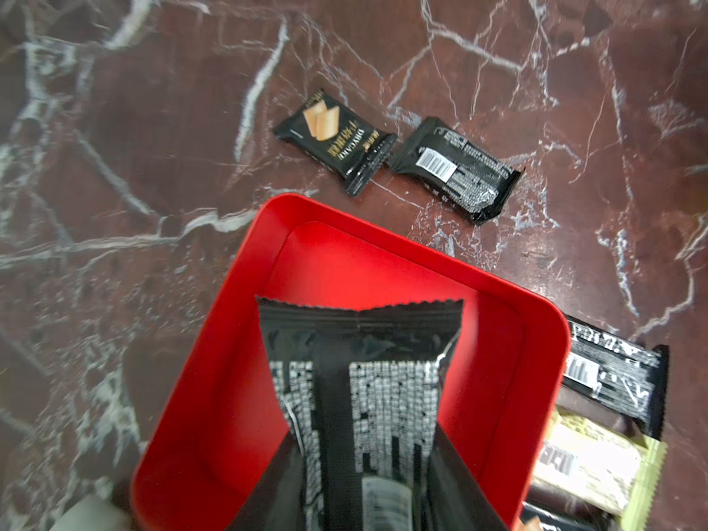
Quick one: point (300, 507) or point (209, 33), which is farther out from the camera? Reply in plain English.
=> I'd go with point (209, 33).
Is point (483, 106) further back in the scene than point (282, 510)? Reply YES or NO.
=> YES
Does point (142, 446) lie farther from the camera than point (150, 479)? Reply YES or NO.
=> YES
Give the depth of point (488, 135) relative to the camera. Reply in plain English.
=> 0.23 m, roughly.
